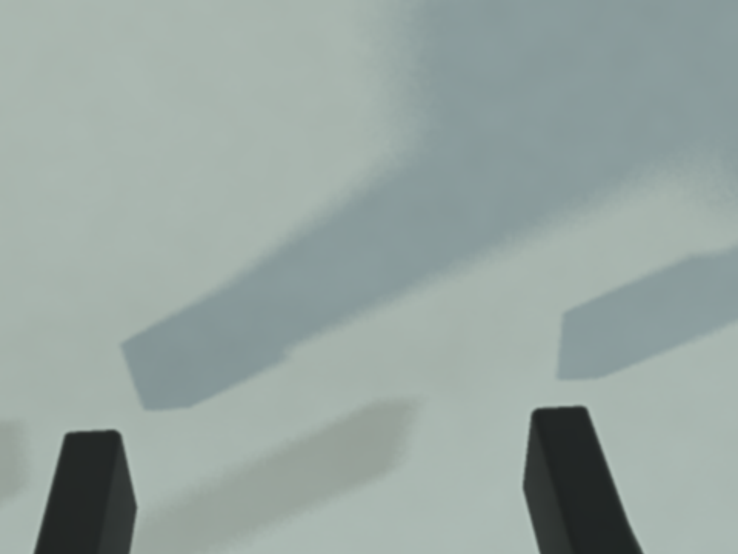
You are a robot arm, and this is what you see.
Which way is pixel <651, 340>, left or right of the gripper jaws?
Right.
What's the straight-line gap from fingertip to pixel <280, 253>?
Around 2.1 centimetres.
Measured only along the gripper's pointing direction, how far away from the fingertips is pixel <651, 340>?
Around 1.1 centimetres.
